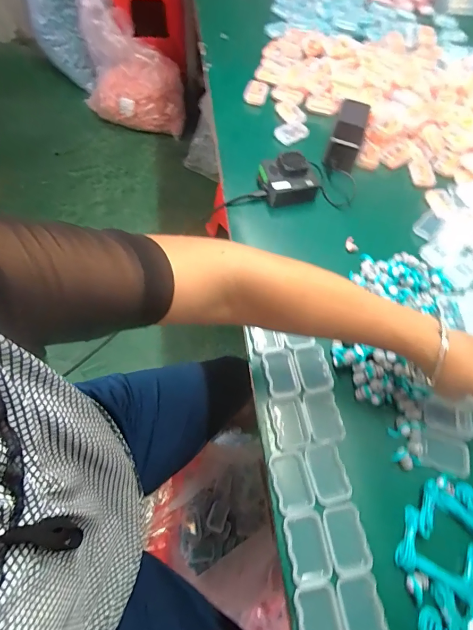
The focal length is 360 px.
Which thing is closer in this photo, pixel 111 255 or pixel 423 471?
pixel 111 255

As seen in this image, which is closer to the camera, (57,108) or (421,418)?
(421,418)

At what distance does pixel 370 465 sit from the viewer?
40.8cm

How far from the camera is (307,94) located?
0.677 meters

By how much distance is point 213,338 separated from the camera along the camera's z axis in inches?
46.16

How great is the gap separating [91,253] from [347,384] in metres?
0.326

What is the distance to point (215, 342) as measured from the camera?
1176 mm

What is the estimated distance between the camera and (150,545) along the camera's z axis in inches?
20.65

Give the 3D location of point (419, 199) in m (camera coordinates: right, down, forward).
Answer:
(0.300, -0.190, 0.586)

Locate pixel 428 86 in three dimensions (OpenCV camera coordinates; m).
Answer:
(0.369, -0.440, 0.687)

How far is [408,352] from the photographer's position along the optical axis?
329 mm

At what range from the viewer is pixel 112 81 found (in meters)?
1.692

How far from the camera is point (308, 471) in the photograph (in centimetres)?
36.3

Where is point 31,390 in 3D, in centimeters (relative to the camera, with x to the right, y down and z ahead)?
(-14.4, 5.3, 25.2)

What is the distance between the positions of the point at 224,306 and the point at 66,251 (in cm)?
12.4

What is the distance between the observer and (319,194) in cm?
56.7

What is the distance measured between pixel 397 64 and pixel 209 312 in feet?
2.487

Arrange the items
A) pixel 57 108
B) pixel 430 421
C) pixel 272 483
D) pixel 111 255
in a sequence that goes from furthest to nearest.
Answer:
pixel 57 108 → pixel 430 421 → pixel 272 483 → pixel 111 255

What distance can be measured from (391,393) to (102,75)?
193.4 cm

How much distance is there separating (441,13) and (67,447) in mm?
1245

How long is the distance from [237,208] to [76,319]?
0.365m

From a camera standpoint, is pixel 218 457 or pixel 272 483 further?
pixel 218 457

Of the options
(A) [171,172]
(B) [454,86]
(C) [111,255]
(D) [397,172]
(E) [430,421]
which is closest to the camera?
(C) [111,255]
